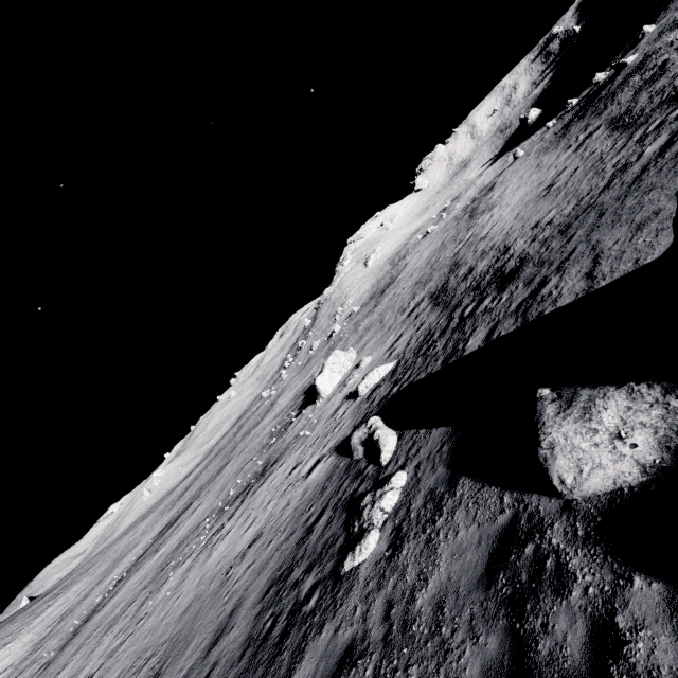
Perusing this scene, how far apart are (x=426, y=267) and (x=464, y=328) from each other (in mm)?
28594

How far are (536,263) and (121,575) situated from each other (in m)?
52.1

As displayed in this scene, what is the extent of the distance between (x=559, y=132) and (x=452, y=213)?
29394 mm

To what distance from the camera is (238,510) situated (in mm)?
23359

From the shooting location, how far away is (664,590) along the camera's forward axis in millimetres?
3619

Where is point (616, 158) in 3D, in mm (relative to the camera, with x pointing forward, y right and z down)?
(17969, 14684, -9574)

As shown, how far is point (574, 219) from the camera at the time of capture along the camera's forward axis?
15.4 m

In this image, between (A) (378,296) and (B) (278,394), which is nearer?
(A) (378,296)

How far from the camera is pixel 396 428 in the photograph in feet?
43.7

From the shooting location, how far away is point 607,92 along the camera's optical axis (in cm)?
3419

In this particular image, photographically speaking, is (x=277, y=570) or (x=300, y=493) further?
(x=300, y=493)

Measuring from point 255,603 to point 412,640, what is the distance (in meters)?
8.27

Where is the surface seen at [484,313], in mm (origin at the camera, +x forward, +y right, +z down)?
(15328, 6586, -1174)

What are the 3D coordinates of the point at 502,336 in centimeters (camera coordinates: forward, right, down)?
(1180, 570, -9)

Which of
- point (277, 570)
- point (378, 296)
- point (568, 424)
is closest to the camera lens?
point (568, 424)

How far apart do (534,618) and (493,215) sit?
36886 millimetres

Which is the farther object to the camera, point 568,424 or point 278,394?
point 278,394

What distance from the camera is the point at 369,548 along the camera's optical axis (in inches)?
339

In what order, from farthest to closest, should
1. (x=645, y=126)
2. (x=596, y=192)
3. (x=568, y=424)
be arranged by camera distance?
(x=645, y=126), (x=596, y=192), (x=568, y=424)

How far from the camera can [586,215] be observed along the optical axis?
47.9ft

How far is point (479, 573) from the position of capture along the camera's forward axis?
566 centimetres

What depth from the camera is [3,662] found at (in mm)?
44125

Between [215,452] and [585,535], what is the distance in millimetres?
74581
